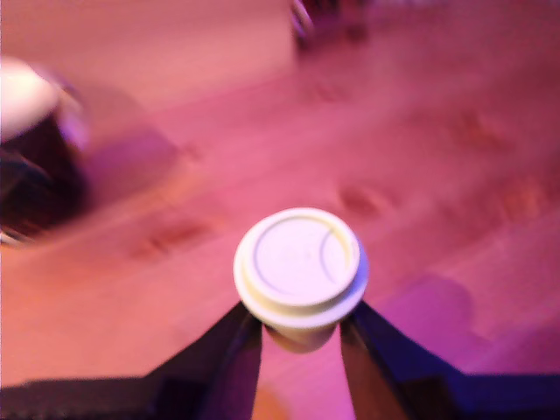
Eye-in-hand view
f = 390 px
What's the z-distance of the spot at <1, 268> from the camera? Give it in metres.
Looks like 0.241 metres.
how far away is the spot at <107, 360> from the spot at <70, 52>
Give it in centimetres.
About 28.1 centimetres, straight-line.
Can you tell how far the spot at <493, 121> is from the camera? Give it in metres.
0.344 metres from the camera.
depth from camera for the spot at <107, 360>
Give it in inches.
The spot at <107, 360> sits about 7.9 inches away.
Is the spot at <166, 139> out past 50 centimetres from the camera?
No
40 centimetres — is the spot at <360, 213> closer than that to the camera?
Yes
